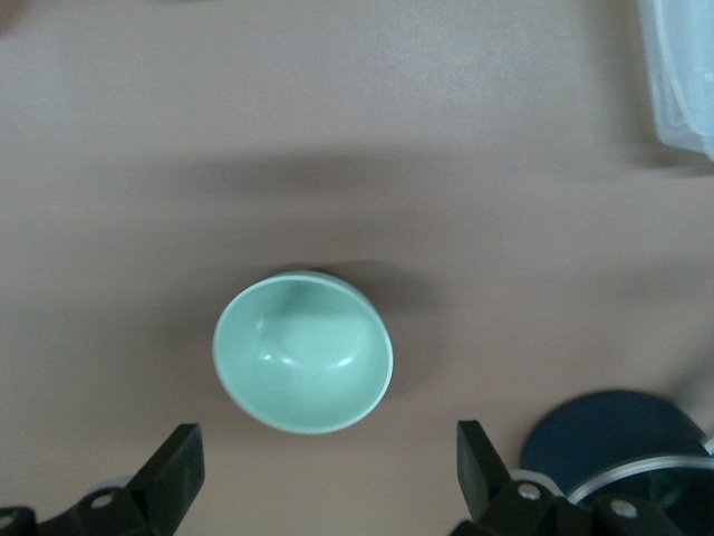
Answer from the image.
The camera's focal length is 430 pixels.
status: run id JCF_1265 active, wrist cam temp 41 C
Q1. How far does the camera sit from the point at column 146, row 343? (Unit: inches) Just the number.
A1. 15.2

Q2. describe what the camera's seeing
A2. A mint green bowl sits on a plain greyish-beige surface, with a clear plastic container at the top right, a dark round item with a metallic rim at the bottom right, and two black gripper fingers along the bottom edge.

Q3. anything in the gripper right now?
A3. No, the jaws are open and not holding anything.

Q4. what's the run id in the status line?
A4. JCF_1265

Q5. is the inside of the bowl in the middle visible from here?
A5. Yes, it's visible.

